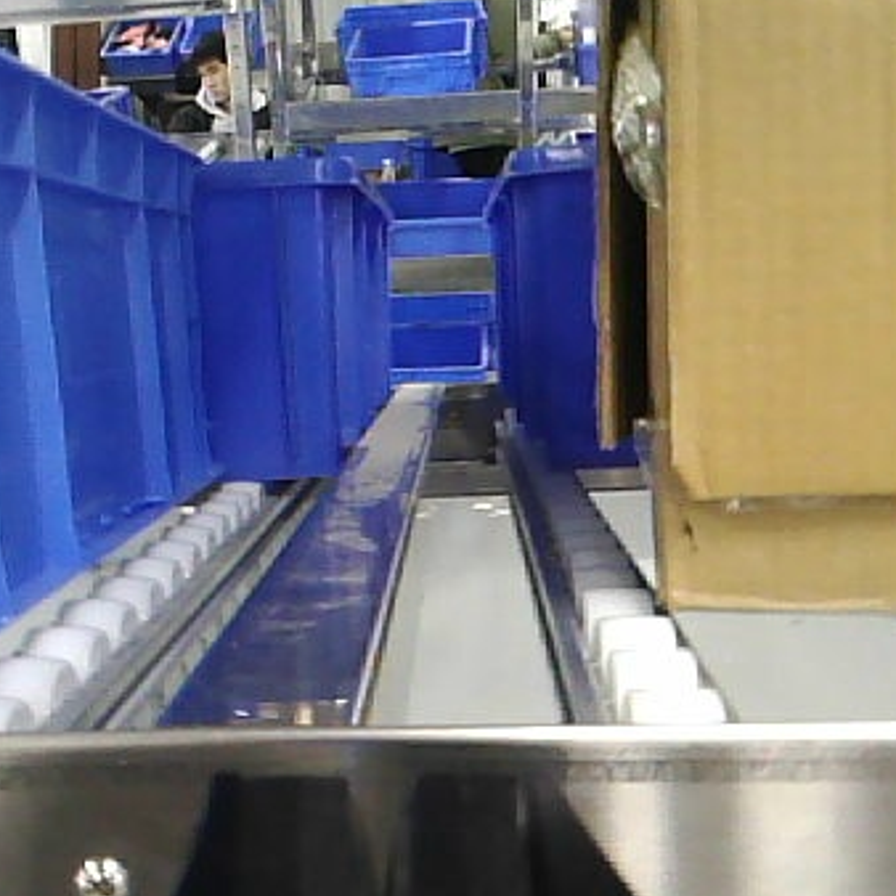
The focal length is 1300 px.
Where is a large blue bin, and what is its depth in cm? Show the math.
Position in the image: (290, 231)
Endpoints: (289, 160), (295, 475)
Apparent size = sqrt((295 - 289)^2 + (475 - 160)^2) = 315 px
Actual size ≈ 17.3 cm
Distance from the camera = focal length * actual size / apparent size = 1300 * 17.3 / 315 = 71.4 cm
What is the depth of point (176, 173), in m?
0.630
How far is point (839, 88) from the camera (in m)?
0.366
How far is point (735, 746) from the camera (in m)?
0.218
